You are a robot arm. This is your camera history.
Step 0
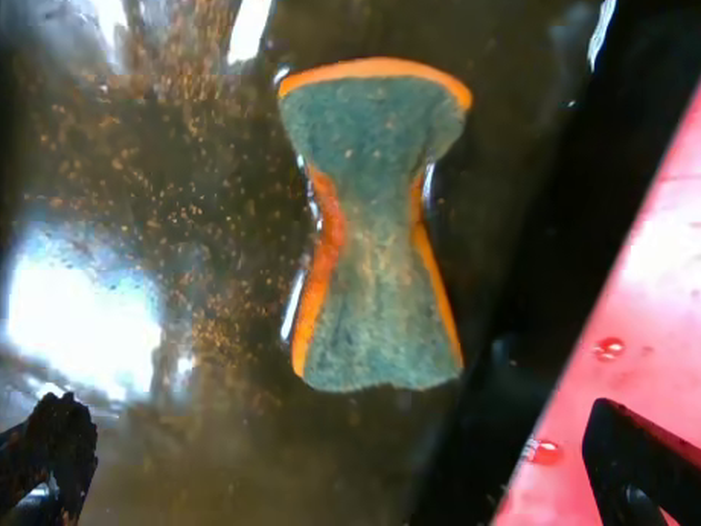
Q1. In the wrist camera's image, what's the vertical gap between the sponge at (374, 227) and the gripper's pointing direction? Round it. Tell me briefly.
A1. Offset is 2 cm up.

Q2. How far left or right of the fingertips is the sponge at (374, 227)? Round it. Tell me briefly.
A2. Looks like 1 cm to the right.

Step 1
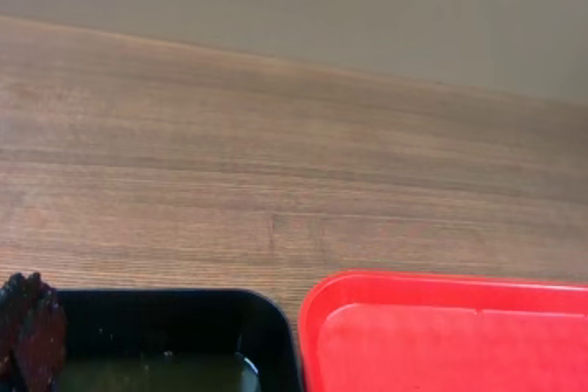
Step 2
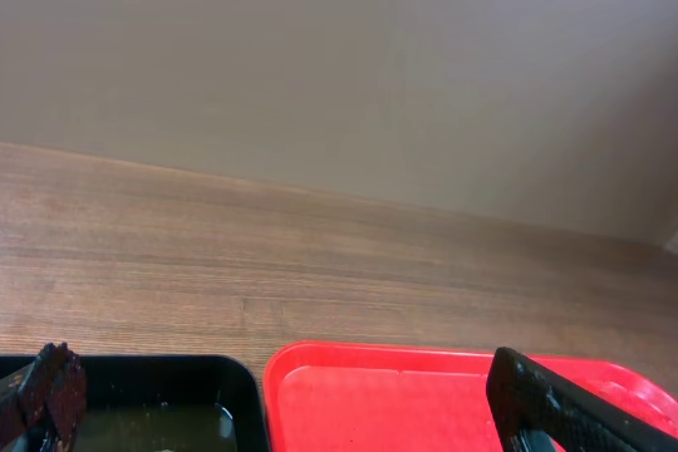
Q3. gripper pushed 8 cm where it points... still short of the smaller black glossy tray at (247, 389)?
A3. yes

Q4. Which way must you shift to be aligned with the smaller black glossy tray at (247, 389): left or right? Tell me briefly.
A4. I'd say left.

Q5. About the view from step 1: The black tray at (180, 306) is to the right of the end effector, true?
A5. no

